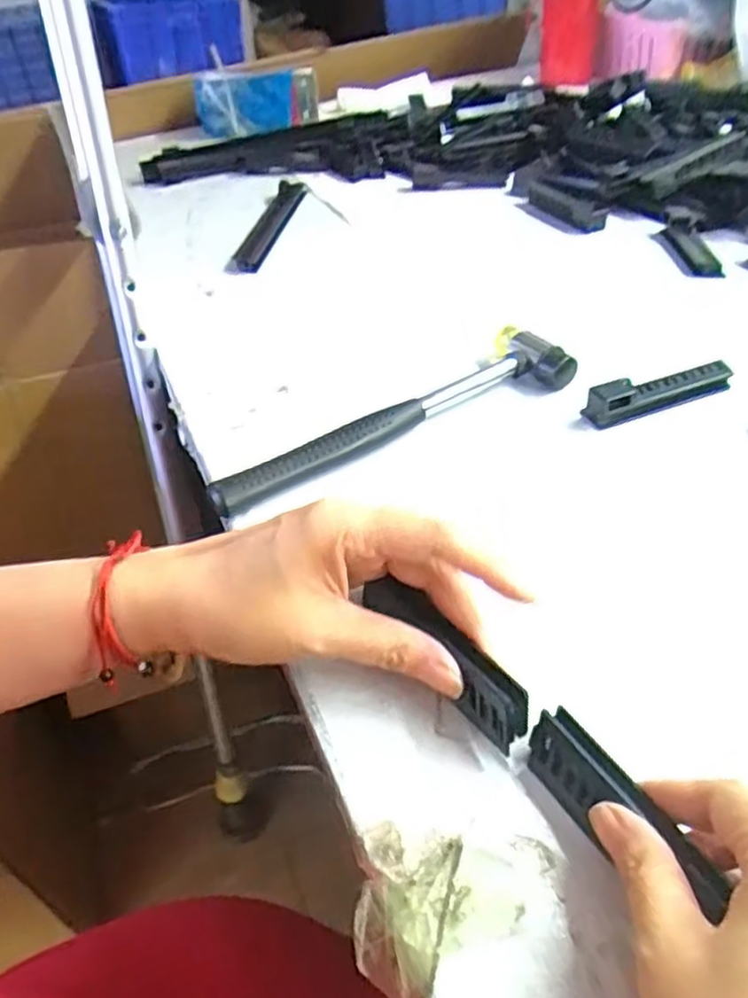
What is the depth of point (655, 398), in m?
0.419
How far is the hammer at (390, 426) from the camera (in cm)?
42.4
